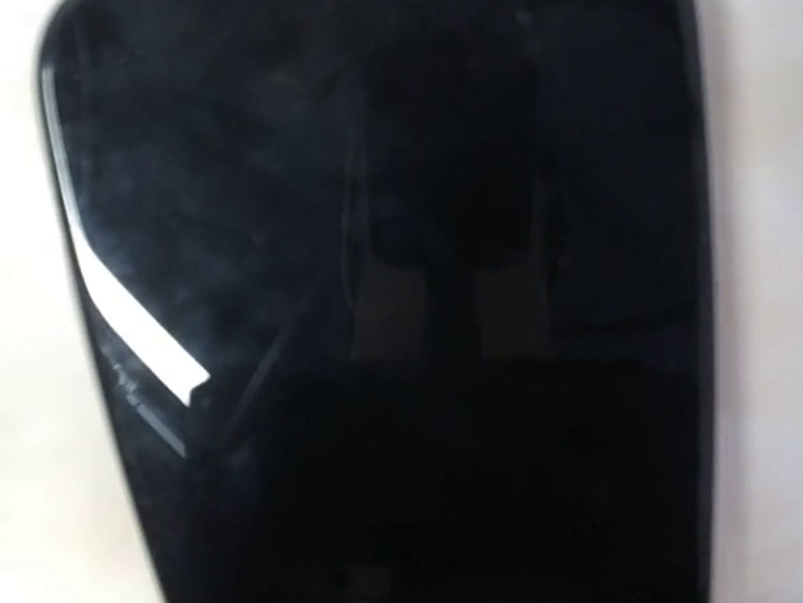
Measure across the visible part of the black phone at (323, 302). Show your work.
True span: about 7.8 cm
Endpoints: (82, 302), (710, 302)
Span in the image = 710 - 82 = 628 px
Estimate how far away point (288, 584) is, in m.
0.090
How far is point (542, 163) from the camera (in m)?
0.076
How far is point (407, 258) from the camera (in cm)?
7.9
